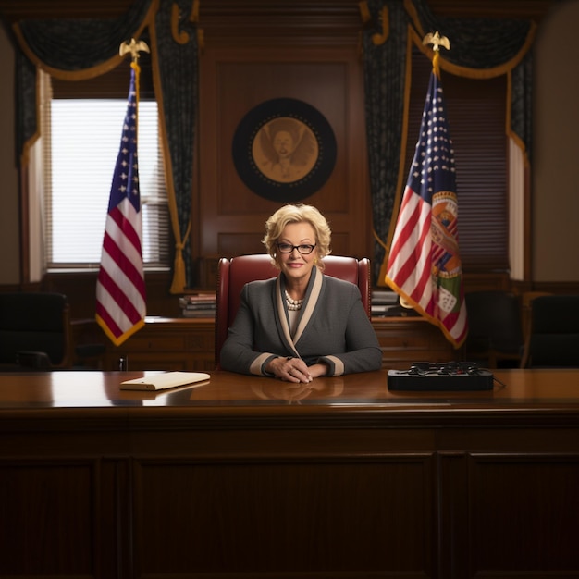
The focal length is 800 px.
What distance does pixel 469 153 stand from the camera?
712 cm

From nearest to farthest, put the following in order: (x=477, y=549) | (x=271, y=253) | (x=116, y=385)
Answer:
(x=477, y=549)
(x=116, y=385)
(x=271, y=253)

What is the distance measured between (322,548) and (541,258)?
5.33 meters

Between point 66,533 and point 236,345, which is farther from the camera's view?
point 236,345

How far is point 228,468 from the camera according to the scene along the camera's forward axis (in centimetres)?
208

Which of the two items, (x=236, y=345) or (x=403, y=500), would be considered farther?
(x=236, y=345)

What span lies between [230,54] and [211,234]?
1.55 m

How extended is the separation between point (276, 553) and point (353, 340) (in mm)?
1068

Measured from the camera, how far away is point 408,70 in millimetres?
6734

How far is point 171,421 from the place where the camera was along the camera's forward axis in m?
2.07

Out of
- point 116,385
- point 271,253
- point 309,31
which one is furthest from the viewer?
point 309,31

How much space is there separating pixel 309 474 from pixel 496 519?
49 centimetres

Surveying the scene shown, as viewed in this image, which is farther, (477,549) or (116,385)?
(116,385)

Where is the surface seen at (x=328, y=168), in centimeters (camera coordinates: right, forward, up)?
(34, 693, 105)

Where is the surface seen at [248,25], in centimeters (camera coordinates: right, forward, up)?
(-35, 678, 225)

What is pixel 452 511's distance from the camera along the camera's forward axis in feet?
6.75

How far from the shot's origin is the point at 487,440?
207 cm

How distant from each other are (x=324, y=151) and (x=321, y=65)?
2.42 feet

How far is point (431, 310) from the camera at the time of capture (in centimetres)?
532

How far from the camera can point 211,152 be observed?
271 inches

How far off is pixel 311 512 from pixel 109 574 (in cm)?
54

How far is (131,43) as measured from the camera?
564 cm

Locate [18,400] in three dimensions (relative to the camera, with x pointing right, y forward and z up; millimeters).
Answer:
(-753, 2211, -307)
